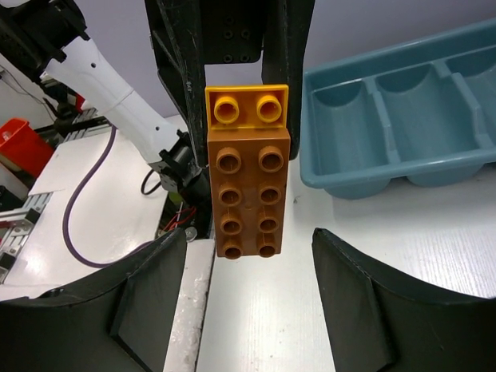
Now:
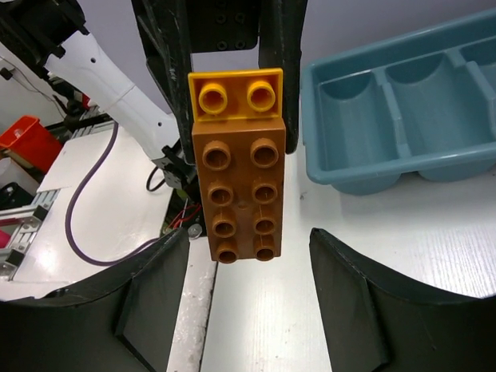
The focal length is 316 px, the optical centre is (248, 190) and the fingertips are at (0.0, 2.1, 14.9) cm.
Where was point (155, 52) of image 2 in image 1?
[168, 64]
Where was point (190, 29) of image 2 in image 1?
[203, 45]
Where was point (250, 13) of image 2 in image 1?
[255, 30]
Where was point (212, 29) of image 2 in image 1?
[221, 41]
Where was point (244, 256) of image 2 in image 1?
[248, 253]
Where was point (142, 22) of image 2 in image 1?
[157, 37]
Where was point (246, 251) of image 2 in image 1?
[250, 248]
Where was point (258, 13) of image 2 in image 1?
[263, 30]
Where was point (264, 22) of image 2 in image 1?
[269, 41]
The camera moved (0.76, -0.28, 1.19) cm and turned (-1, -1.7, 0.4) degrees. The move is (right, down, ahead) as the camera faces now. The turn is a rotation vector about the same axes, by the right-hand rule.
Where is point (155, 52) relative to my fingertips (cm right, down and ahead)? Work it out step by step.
Same point in image 1: (168, 64)
Lens distortion: small
Without the rotation = (168, 64) rotated by (1, 1.7, -0.4) degrees = (176, 59)
Shift in x = 176 - 155 = 21 px
Pixels from centre = 176 - 248 = -72 px
Depth = (focal length × move right - pixels from centre × move ahead) / shift = (316 × 0.76 - (-72) × 1.19) / 21 = (240.16 - (-85.68)) / 21 = 325.84 / 21 = 15.5 cm
Right of the camera = (x - centre x) × depth / focal length = (155 - 248) × 15.5 / 316 = -4.6 cm
Down from the camera = (y - centre y) × depth / focal length = (52 - 190) × 15.5 / 316 = -6.8 cm
Offset = (right, down, depth) - fingertips = (-4.6, -6.8, 15.5) - (0.0, 2.1, 14.9) = (-4.6, -8.9, 0.6) cm
Between the fingers? no
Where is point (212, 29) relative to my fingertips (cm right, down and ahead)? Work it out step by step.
Same point in image 1: (221, 41)
Lens distortion: small
Without the rotation = (221, 41) rotated by (1, 1.7, -0.4) degrees = (229, 35)
Shift in x = 229 - 212 = 17 px
Pixels from centre = 229 - 248 = -19 px
Depth = (focal length × move right - pixels from centre × move ahead) / shift = (316 × 0.76 - (-19) × 1.19) / 17 = (240.16 - (-22.61)) / 17 = 262.77 / 17 = 15.5 cm
Right of the camera = (x - centre x) × depth / focal length = (212 - 248) × 15.5 / 316 = -1.8 cm
Down from the camera = (y - centre y) × depth / focal length = (29 - 190) × 15.5 / 316 = -7.9 cm
Offset = (right, down, depth) - fingertips = (-1.8, -7.9, 15.5) - (0.0, 2.1, 14.9) = (-1.8, -10.0, 0.6) cm
Between the fingers? no
